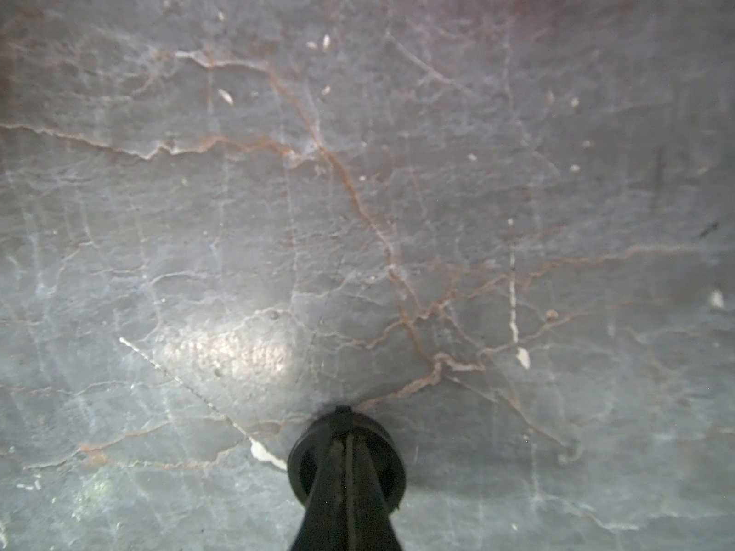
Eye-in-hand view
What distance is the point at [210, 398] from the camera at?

9.6 cm

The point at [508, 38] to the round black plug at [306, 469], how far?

12.1 cm

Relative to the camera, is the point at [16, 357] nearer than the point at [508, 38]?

no

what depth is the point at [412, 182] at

8.0 cm

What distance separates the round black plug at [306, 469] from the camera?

9.5 cm

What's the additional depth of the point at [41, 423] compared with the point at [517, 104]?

2.3 cm

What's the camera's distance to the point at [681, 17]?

7.3 cm

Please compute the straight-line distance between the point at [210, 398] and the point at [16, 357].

6.7 cm

